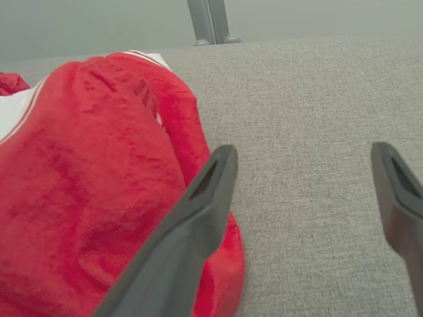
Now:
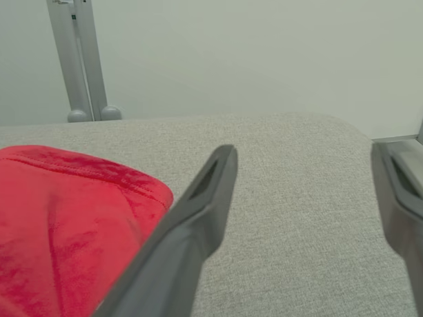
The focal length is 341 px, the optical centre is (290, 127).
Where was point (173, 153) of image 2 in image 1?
[323, 71]
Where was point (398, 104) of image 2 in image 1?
out of view
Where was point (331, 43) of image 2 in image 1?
out of view
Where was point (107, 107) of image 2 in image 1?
[228, 36]
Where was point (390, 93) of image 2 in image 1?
out of view
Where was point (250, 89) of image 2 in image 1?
[377, 11]
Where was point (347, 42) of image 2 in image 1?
out of view
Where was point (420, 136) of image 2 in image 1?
out of view
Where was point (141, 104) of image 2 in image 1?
[261, 31]
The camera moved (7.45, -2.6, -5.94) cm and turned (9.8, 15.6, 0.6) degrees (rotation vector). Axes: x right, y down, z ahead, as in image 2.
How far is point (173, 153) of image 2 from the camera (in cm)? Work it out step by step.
Same point in image 1: (323, 71)
Lens distortion: small
Without the rotation = (323, 71) rotated by (-9.8, -15.6, -0.6) degrees = (229, 130)
Shift in x = 229 - 173 = 56 px
Pixels from centre = 229 - 290 = -61 px
Depth = (focal length * move right - pixels from centre * move ahead) / shift = (341 * 7.45 - (-61) * (-5.94)) / 56 = (2540.45 - 362.34) / 56 = 2178.11 / 56 = 38.9 cm
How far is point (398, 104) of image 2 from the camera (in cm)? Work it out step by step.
Same point in image 1: out of view, so can't triangulate
Depth: about 106.6 cm
